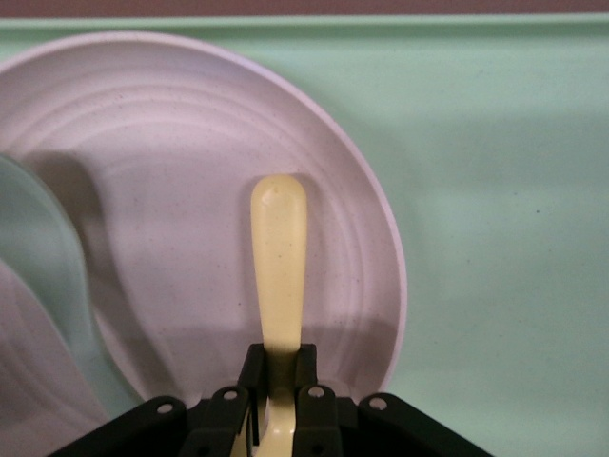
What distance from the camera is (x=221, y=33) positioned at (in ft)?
0.476

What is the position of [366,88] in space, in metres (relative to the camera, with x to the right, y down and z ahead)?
(0.025, -0.059, 0.152)

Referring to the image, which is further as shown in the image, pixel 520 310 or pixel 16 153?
pixel 520 310

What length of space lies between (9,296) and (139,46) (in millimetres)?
123

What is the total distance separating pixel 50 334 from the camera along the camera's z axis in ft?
0.548

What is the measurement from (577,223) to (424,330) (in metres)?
0.084

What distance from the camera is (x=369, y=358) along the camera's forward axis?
16.3cm

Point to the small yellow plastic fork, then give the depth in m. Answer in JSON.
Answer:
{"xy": [279, 257], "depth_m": 0.143}

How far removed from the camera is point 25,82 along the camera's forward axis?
0.432 ft

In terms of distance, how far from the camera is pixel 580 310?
0.174 m

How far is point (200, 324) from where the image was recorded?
6.66 inches

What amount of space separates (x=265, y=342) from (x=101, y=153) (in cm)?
10.3

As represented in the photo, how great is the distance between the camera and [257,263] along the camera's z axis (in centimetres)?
14.5

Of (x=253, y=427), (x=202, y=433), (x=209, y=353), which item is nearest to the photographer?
(x=202, y=433)

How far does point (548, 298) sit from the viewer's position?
173 mm

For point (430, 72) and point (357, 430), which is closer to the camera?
point (357, 430)

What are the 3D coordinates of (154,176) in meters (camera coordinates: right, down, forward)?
(-0.064, -0.023, 0.155)

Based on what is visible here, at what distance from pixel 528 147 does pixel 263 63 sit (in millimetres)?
118
